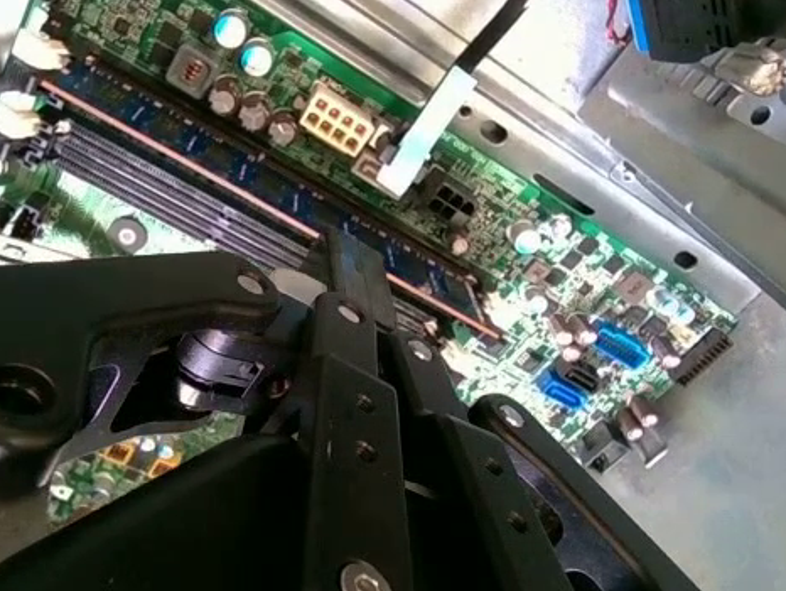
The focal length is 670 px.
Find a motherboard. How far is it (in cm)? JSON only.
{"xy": [186, 124], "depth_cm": 17.7}
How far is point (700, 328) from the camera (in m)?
0.230
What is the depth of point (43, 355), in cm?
7.5
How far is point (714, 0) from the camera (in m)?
0.136
